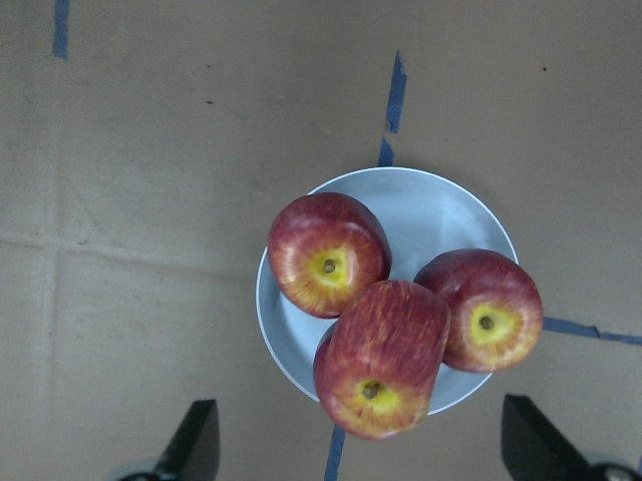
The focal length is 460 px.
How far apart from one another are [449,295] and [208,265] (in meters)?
0.174

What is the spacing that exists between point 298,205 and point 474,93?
146 millimetres

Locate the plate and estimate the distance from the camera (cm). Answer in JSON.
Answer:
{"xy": [441, 210], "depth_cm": 32.2}

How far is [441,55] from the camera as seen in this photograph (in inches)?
12.18

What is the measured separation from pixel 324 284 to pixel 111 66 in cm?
21.4

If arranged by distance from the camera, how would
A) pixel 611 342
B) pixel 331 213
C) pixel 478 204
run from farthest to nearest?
pixel 611 342
pixel 478 204
pixel 331 213

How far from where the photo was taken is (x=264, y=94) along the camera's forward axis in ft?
1.047

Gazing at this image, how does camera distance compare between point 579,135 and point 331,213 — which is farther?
point 579,135

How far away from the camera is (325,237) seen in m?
0.263

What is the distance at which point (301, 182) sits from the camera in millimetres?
328

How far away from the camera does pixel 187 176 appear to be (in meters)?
0.331

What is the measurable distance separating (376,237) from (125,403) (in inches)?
9.72

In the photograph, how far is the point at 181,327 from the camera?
35.0 cm

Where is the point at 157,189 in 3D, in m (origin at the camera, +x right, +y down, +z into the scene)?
(-0.122, -0.034, 0.334)

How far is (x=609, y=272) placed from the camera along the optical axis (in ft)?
1.078

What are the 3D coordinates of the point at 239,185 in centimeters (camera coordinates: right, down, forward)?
(-6.3, -3.7, 33.0)

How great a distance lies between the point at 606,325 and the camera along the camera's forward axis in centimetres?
33.6

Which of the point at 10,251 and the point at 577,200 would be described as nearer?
the point at 577,200
